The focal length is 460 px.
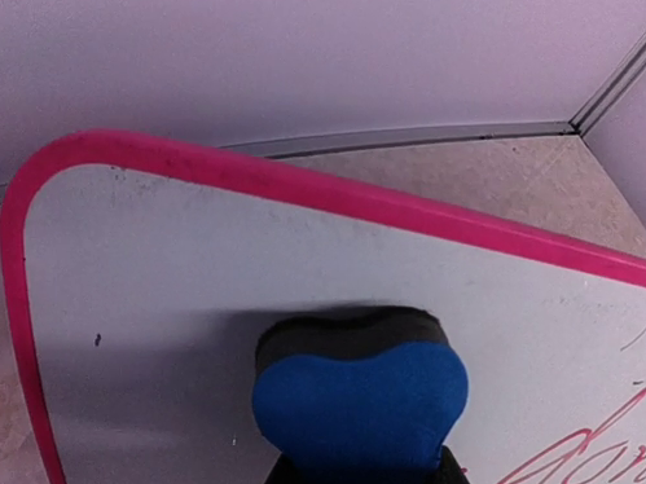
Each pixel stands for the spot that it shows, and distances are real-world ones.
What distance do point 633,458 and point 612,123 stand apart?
72.8cm

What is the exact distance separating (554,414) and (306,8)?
32.5 centimetres

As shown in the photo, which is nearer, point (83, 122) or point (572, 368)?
point (572, 368)

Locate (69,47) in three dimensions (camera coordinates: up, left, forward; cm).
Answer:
(13.3, 17.8, 26.5)

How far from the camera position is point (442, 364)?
0.07m

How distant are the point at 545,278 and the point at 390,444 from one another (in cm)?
4.6

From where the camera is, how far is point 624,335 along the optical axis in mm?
97

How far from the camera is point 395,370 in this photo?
73mm

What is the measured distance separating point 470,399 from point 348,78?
1.216 ft

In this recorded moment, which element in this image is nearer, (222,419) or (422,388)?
(422,388)

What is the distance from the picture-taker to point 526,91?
0.56 m

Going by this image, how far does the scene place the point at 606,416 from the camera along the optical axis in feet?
0.36

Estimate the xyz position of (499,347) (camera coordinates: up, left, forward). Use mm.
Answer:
(-23, -38, 92)

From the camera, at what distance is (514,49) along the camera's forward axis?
46.9cm

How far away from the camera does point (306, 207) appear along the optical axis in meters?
0.08

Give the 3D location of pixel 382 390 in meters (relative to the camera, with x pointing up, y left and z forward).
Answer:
(-0.025, -0.010, 0.073)

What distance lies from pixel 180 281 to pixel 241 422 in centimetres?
3.9

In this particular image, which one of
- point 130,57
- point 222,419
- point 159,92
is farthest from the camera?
point 159,92

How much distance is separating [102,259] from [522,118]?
2.216ft

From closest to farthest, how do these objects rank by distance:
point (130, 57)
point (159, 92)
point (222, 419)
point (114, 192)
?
1. point (114, 192)
2. point (222, 419)
3. point (130, 57)
4. point (159, 92)

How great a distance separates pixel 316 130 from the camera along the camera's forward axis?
466mm

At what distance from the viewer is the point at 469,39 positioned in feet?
1.40

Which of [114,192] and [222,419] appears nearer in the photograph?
[114,192]
